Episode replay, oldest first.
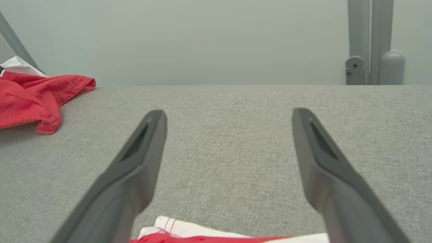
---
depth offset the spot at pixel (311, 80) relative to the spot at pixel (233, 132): 344 mm
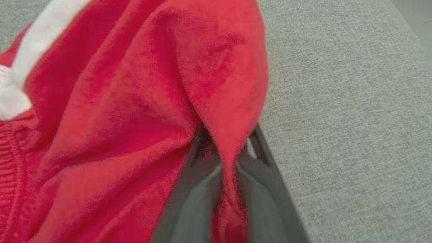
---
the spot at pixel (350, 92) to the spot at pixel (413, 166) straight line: 56 mm
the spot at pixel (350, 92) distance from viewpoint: 200 mm
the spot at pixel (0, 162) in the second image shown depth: 139 mm
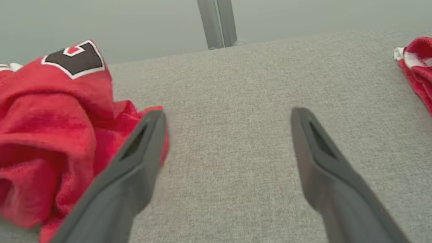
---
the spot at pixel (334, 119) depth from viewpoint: 262 mm
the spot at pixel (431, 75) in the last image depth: 251 mm
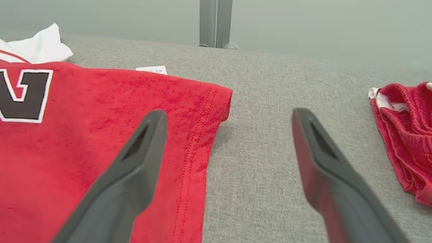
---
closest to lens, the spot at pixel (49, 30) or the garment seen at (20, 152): the garment seen at (20, 152)
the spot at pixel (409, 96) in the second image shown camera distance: 204 mm
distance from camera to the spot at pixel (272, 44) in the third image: 416 mm
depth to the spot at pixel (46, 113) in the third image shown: 194 mm
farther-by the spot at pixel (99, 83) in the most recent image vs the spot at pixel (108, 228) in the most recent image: 170 mm
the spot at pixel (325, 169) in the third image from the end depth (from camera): 176 mm
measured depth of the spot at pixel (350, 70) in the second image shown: 208 mm
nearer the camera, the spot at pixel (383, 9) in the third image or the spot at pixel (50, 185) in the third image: the spot at pixel (50, 185) in the third image
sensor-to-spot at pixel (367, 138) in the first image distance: 279 mm
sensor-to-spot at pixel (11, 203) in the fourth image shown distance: 188 mm
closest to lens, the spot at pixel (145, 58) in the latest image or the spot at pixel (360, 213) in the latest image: the spot at pixel (360, 213) in the latest image
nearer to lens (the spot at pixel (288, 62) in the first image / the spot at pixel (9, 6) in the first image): the spot at pixel (288, 62) in the first image
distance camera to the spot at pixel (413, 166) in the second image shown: 184 mm
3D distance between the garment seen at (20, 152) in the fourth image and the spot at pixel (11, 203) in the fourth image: 51 mm
